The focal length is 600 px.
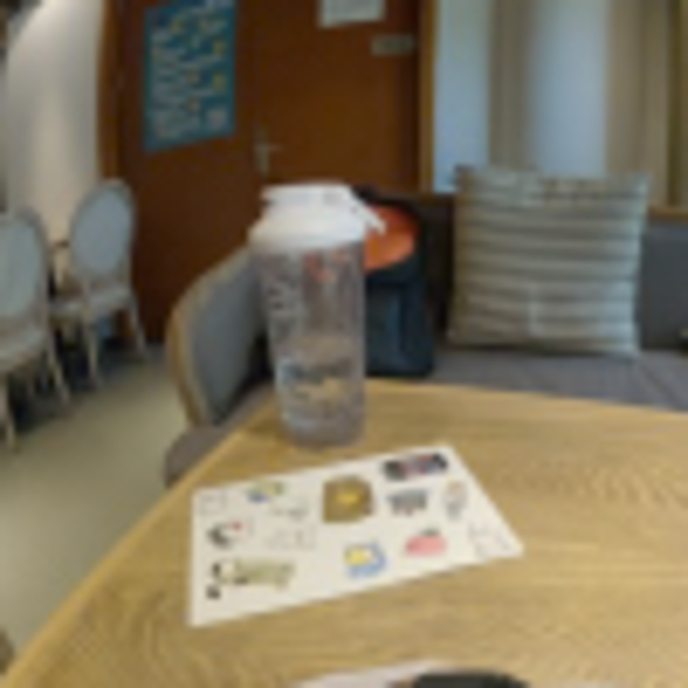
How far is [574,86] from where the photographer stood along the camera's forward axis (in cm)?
229.4

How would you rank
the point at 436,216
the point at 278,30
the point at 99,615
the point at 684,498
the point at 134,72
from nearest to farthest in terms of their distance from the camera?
the point at 99,615 → the point at 684,498 → the point at 436,216 → the point at 278,30 → the point at 134,72

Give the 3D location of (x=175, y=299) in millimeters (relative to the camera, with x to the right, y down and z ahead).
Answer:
(-995, -301, 3454)

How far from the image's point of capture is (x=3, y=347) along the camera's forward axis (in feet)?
7.877

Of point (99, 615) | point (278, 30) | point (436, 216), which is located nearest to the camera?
point (99, 615)

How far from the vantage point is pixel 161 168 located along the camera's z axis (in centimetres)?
318.3

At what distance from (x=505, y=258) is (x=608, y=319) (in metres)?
0.266

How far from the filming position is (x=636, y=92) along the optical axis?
2256 millimetres

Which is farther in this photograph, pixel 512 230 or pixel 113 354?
pixel 113 354

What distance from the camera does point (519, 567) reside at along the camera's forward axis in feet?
1.135

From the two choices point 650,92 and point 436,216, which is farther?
point 650,92

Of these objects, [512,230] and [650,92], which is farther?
[650,92]

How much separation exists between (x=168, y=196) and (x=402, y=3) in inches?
61.82

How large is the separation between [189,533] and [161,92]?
3.177m

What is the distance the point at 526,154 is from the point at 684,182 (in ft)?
2.232

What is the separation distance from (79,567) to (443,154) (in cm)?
221.3

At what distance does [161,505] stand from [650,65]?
2.626 m

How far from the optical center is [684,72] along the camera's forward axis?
1965mm

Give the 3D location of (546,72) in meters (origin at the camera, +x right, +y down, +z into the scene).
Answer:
(0.764, -1.214, 2.298)

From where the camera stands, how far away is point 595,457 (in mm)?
461

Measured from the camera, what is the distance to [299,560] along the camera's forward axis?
15.00 inches

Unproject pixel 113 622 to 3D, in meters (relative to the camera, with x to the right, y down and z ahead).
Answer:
(-0.160, 0.166, 0.343)

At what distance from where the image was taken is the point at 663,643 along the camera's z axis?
26.6cm
